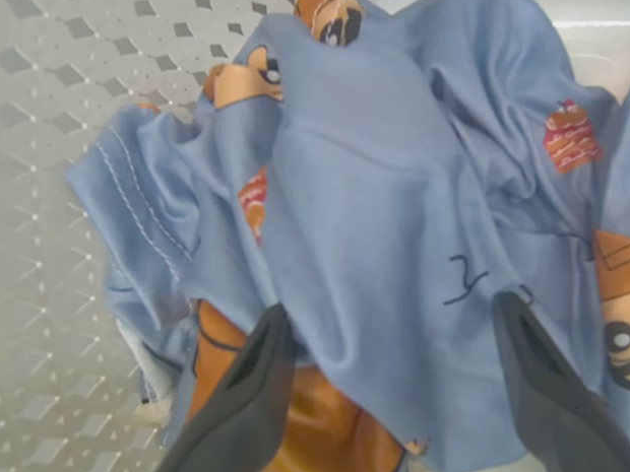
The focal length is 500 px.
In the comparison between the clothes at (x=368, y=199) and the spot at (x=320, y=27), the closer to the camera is the clothes at (x=368, y=199).
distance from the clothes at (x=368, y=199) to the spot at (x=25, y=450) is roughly 11.2 cm
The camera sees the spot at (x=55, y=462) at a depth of 14.0 cm.
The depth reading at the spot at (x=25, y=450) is 13.3 cm.
